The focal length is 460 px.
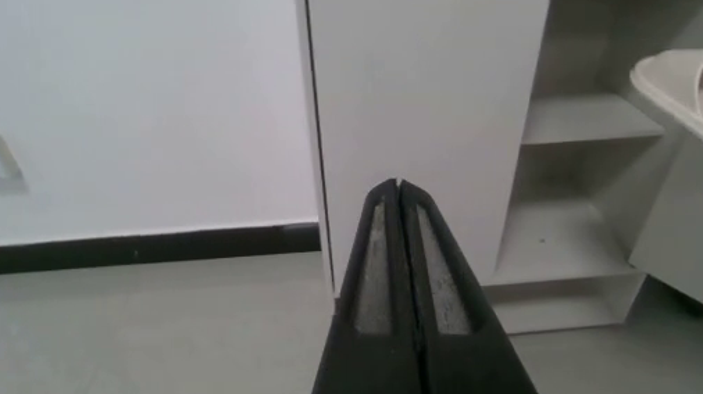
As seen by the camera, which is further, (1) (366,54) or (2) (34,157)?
(2) (34,157)

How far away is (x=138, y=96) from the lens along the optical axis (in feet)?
2.352

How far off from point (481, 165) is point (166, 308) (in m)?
0.594

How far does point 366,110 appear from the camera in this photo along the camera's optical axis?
1.584 feet

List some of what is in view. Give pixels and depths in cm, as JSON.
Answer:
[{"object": "floor", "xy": [127, 335], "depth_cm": 75.5}]

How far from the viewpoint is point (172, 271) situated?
33.75 inches

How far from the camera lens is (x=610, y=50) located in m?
0.707

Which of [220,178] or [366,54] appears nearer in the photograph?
[366,54]

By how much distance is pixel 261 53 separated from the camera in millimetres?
698

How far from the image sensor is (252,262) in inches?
33.94

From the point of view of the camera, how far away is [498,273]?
664mm

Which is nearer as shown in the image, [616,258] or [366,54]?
[366,54]

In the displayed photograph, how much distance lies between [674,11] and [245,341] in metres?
0.772

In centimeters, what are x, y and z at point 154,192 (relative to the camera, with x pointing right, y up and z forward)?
(-35.0, 0.8, 80.6)

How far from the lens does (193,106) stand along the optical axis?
732mm

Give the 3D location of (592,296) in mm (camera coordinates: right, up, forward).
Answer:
(419, -174, 771)

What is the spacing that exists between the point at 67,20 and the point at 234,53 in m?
0.233

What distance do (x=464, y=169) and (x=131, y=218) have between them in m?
0.615
